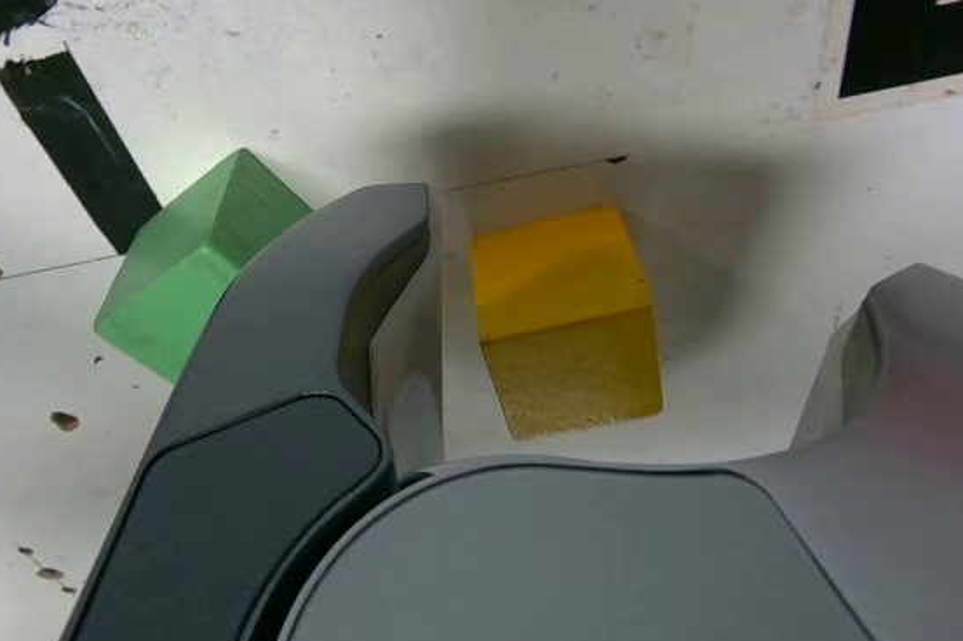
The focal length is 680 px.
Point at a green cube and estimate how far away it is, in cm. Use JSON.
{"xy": [187, 269], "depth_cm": 14.0}
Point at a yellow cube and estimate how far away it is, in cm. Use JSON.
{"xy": [561, 312], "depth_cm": 15.1}
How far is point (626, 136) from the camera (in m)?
0.17
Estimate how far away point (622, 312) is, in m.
0.15
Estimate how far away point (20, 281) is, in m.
0.20
